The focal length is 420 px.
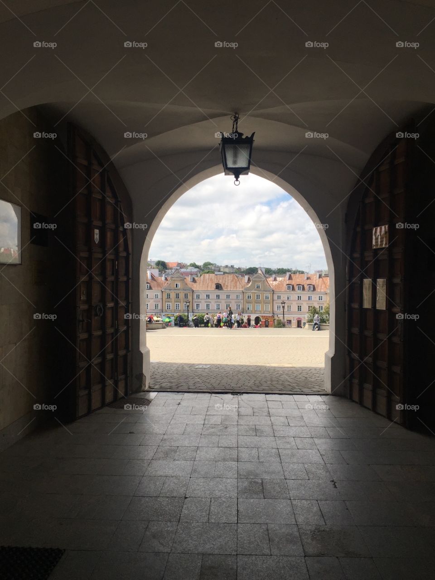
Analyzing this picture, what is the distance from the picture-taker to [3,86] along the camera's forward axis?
383 cm

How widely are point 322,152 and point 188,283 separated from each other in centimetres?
7231

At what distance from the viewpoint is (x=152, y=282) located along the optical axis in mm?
76438

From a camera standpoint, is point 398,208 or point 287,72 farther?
point 398,208

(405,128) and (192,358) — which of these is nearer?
(405,128)

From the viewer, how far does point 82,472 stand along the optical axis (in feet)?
14.4

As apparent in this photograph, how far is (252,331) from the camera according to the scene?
1992 cm

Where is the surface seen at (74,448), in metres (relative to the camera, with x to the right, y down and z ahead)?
(-1.72, 1.91, 5.03)

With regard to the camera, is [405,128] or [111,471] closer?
[111,471]

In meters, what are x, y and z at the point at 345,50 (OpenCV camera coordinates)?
(1.14, -2.13, 3.73)

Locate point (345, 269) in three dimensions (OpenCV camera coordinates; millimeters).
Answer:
(2357, -370, 7656)

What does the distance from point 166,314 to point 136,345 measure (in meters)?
69.4

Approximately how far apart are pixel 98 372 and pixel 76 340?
0.87 metres

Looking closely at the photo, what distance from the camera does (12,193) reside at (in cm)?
513

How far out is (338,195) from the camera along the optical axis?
7.73 meters

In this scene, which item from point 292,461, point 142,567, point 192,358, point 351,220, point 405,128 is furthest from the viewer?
point 192,358

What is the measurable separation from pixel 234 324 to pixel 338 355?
1900 centimetres

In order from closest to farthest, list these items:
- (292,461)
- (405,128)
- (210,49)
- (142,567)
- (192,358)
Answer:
(142,567) < (210,49) < (292,461) < (405,128) < (192,358)

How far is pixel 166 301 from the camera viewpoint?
7825 cm

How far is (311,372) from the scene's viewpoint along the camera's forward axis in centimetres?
942

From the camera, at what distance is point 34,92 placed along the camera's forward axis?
4121 millimetres

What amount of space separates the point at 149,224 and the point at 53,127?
7.82 feet

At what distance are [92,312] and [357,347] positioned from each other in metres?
4.45
